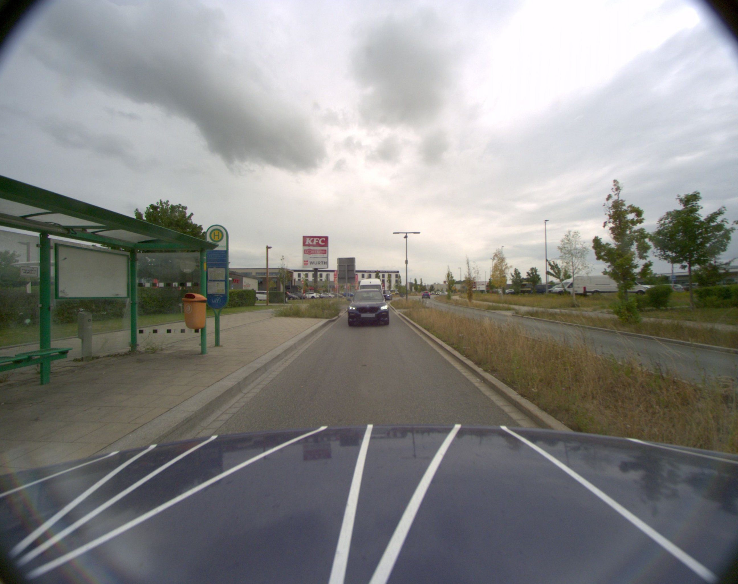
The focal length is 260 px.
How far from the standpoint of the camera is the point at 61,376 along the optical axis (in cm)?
439

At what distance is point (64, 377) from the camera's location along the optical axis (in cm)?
439

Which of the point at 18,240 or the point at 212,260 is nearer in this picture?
the point at 18,240

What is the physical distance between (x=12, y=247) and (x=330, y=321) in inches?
426

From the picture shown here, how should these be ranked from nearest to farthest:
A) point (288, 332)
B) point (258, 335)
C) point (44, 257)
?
point (44, 257) → point (258, 335) → point (288, 332)

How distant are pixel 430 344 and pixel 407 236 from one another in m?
18.2

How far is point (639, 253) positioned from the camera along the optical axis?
396 inches

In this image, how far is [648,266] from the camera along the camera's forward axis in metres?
10.1

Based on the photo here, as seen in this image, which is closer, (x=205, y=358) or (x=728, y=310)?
(x=205, y=358)

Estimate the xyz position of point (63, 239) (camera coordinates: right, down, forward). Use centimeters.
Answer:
(-474, -81, 407)

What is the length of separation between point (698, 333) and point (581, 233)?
1642 cm

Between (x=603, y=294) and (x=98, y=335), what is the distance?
40.4m

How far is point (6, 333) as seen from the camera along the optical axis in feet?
26.5

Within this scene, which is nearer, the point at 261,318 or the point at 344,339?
the point at 344,339

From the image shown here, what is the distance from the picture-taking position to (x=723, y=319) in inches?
467

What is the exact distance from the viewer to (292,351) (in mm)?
6841

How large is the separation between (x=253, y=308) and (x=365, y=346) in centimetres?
1627

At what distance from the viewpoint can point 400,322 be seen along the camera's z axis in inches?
536

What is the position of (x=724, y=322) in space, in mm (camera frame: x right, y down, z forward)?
(15958, 1364, 11543)

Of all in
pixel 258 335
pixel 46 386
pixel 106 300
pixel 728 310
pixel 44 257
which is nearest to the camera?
pixel 46 386

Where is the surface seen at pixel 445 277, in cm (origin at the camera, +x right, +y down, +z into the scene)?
(1168, -213, 3937)

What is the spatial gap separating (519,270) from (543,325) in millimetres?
38034

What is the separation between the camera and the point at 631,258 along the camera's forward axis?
10427mm
